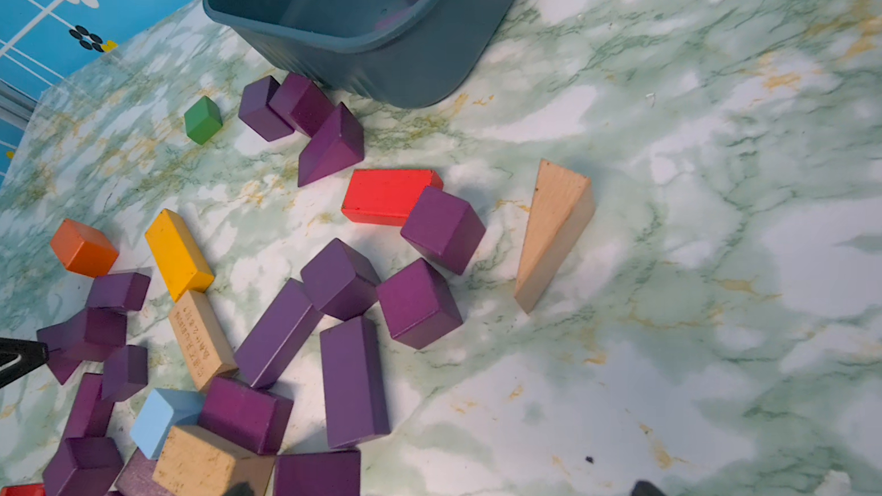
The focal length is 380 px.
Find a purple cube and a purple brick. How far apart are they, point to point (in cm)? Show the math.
Purple cube: pixel (419, 309), depth ≈ 18.0 cm
Purple brick: pixel (358, 423), depth ≈ 19.1 cm
Gap across the image ≈ 6.2 cm
Depth gap = 19.1 - 18.0 = 1.1 cm
Distance = sqrt(gap across the image^2 + depth gap^2) = sqrt(6.2^2 + 1.1^2) = 6.3 cm
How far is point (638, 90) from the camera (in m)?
0.203
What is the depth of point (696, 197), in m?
0.175
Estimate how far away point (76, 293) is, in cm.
36.2
